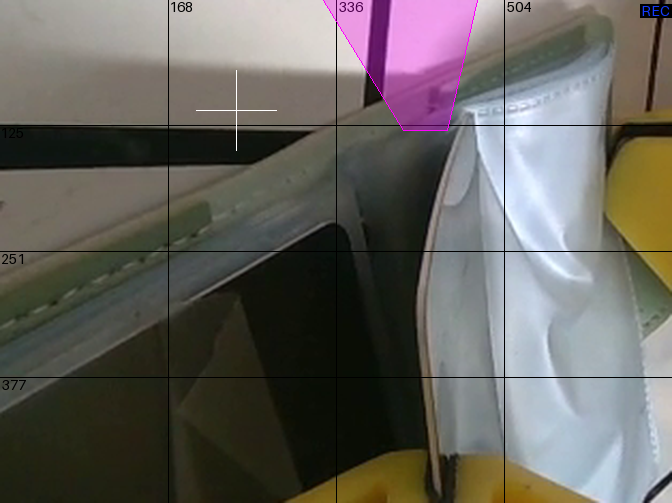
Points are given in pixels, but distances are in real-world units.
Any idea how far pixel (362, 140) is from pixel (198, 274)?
approximately 2.8 centimeters
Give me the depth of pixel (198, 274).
approximately 9.4 centimeters
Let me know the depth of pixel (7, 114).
approximately 7.6 centimeters
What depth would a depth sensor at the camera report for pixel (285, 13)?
approximately 9.7 centimeters
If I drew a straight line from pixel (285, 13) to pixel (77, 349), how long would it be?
approximately 4.3 centimeters
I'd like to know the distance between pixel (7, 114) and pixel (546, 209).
approximately 9.2 centimeters
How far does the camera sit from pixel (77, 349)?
approximately 8.4 centimeters
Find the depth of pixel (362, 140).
approximately 10.8 centimeters
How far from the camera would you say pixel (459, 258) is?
approximately 12.5 centimeters
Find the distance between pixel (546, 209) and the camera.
approximately 14.2 centimeters
